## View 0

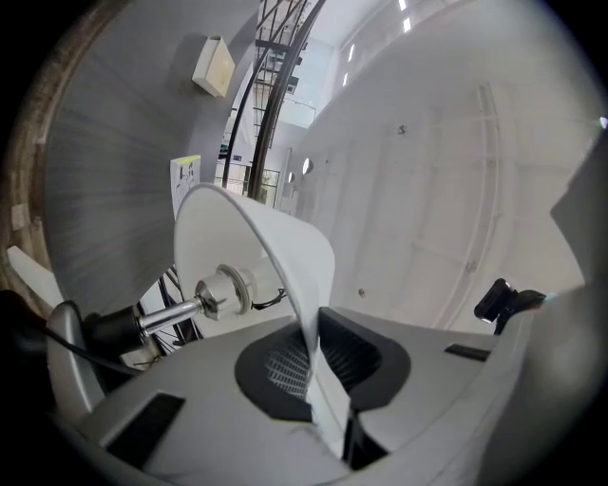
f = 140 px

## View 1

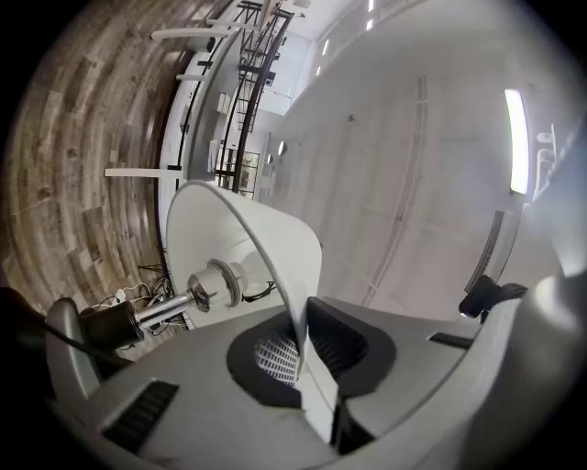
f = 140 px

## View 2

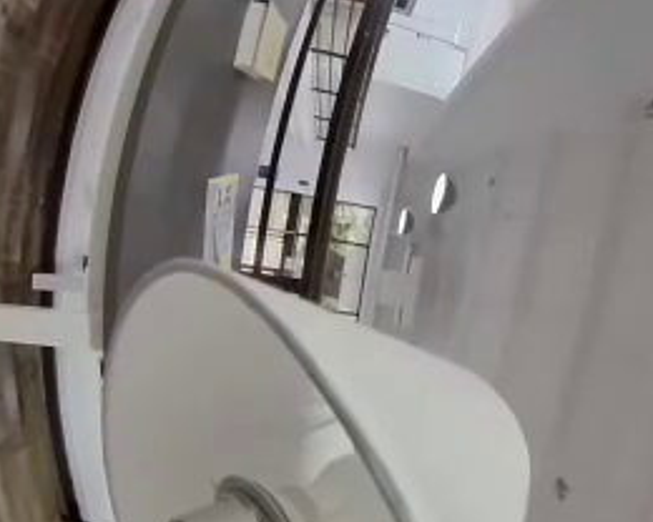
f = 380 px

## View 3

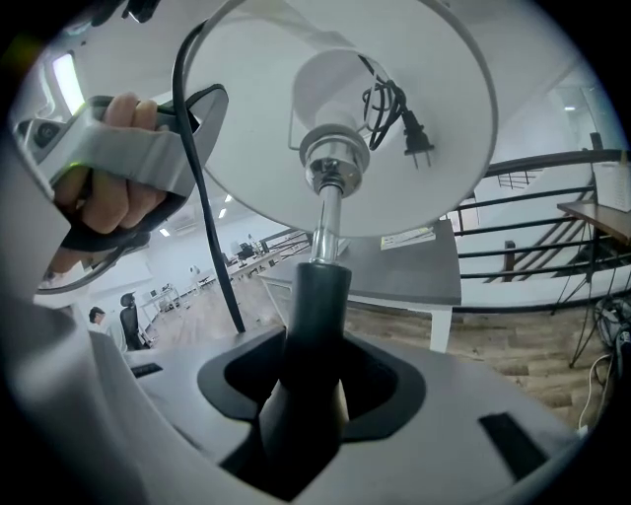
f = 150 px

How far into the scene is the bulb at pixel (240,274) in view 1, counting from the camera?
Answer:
14 cm
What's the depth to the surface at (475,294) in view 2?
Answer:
416 cm
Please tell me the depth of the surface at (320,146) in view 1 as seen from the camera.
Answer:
338 cm
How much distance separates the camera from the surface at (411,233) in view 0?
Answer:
192 cm
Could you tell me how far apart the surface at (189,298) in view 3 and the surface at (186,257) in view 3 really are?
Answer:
160 cm
